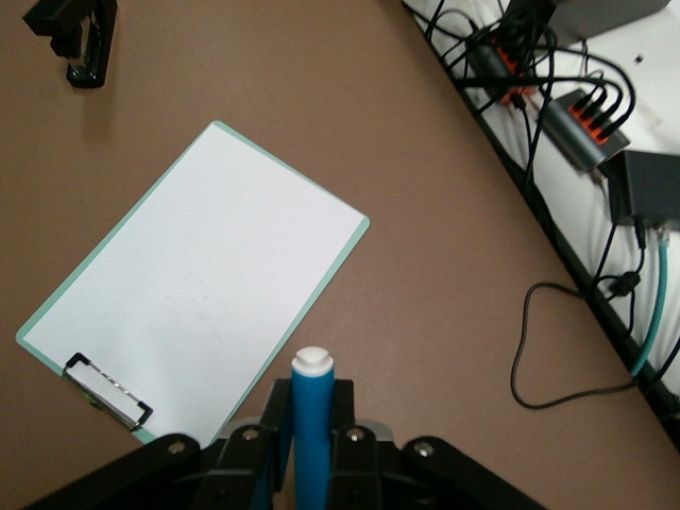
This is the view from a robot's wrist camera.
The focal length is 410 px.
What would you say the width of the clipboard is? Round it. Don't use digits.
twelve inches
